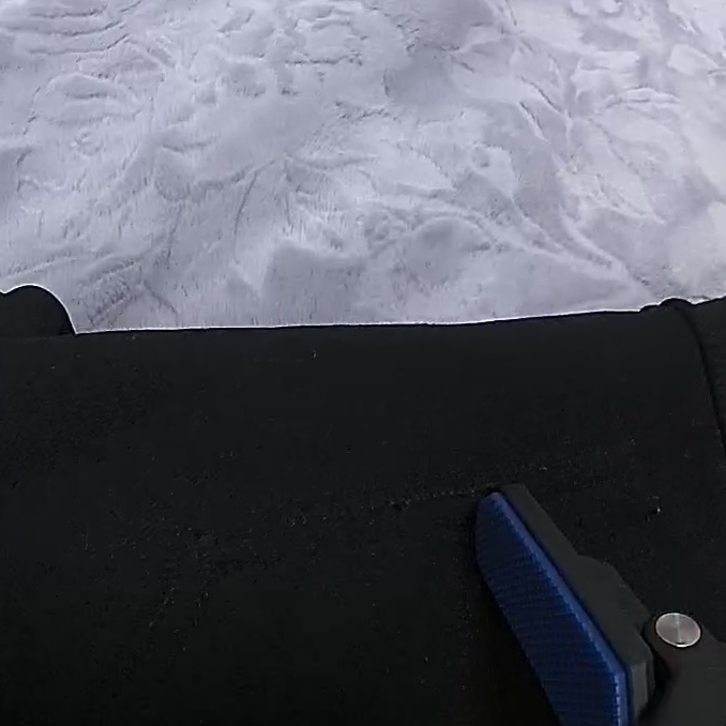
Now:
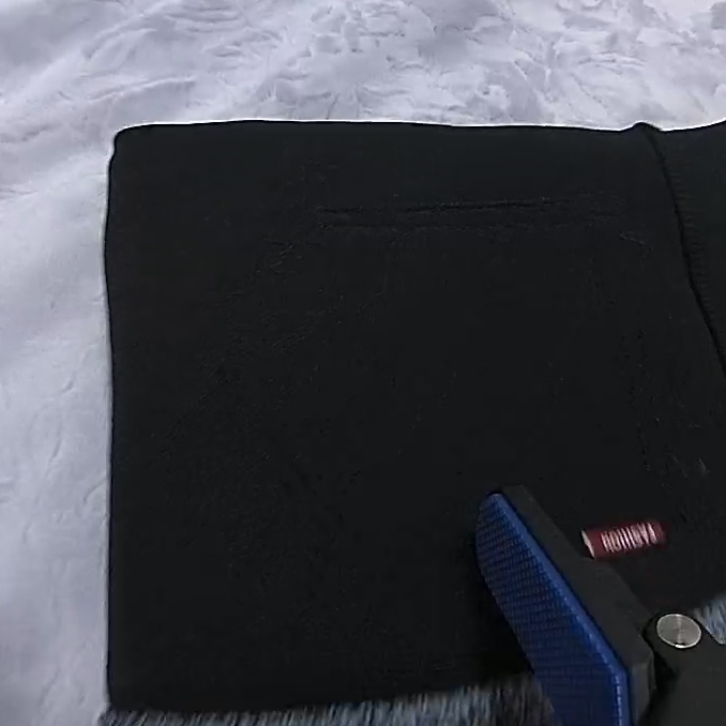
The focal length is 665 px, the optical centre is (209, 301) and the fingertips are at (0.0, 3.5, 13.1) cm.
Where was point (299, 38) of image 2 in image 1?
[201, 64]
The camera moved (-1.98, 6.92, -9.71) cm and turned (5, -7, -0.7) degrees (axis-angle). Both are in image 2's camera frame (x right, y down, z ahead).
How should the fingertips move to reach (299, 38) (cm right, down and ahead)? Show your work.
In image 1: (201, 64)
Lens distortion: too large to triangulate
Depth ≈ 29.4 cm
Right of the camera ≈ 4.2 cm
Down from the camera ≈ -12.4 cm
Offset = (right, down, depth) − fingertips = (4.2, -12.4, 29.4) − (0.0, 3.5, 13.1) = (4.2, -15.9, 16.3) cm
Would closing now pinch that exact spot? no
